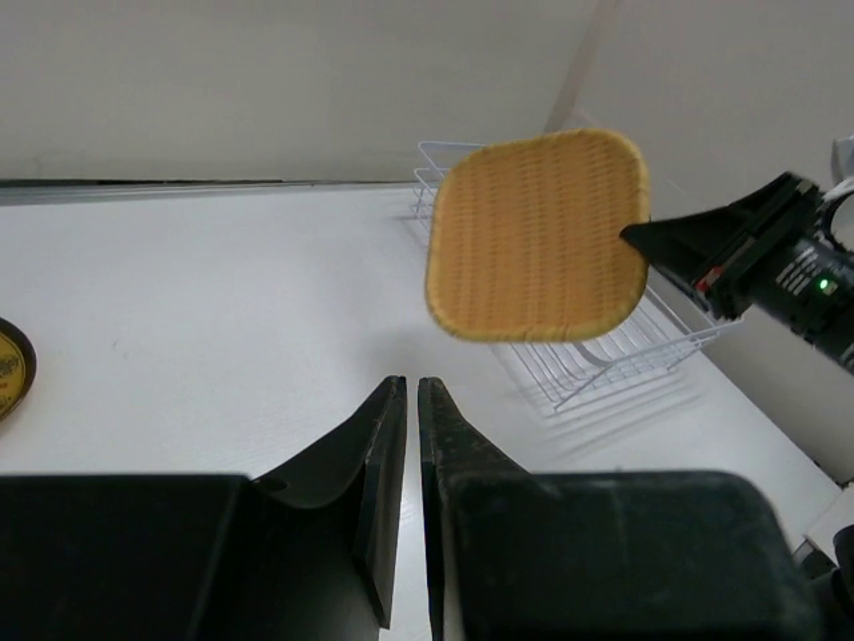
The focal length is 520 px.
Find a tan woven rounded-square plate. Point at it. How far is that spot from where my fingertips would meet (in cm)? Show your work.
Where the fingertips would meet: at (410, 385), depth ≈ 14.9 cm
Tan woven rounded-square plate: at (529, 263), depth ≈ 45.3 cm
Ahead = object depth - fingertip depth = 45.3 - 14.9 = 30.4 cm
Right of the fingertips ≈ 9.1 cm
Down from the fingertips ≈ -7.2 cm
Distance = sqrt(ahead^2 + right^2 + down^2) = sqrt(30.4^2 + 9.1^2 + (-7.2)^2) = 32.5 cm
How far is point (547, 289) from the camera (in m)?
0.441
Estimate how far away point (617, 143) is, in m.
0.440
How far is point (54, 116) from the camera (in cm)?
55.5
